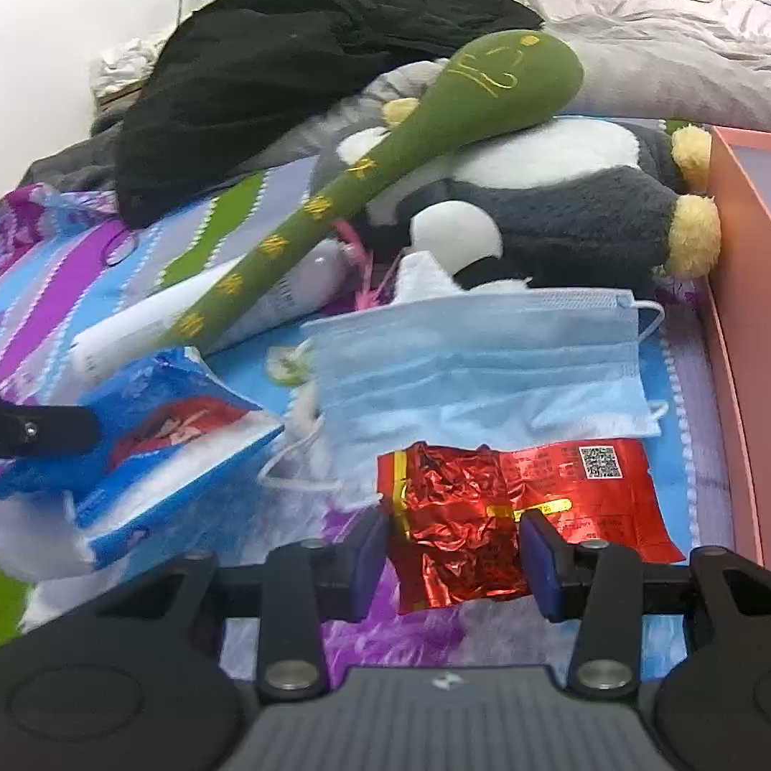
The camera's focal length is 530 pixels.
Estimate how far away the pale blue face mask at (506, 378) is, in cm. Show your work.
True span ≈ 17.0 cm
Opposite edges: (321, 414), (637, 353)
Apparent span = √((637 - 321)² + (414 - 353)²) = 322 px
Distance from the camera = focal length · true span / apparent span = 530 · 17.0 / 322 = 28.0 cm
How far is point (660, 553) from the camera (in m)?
0.151
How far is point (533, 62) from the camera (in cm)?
30.8
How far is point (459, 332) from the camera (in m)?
0.268
